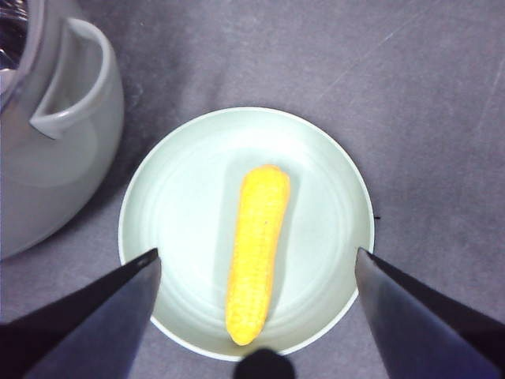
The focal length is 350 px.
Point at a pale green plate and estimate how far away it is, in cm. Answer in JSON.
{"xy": [173, 189], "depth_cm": 30.9}
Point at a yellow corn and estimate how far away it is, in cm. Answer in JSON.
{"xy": [257, 249], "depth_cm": 26.0}
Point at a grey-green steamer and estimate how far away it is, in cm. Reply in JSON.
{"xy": [55, 134], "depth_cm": 21.8}
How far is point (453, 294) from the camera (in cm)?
28.5
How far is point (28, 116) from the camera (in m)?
0.200
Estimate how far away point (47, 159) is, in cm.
22.7
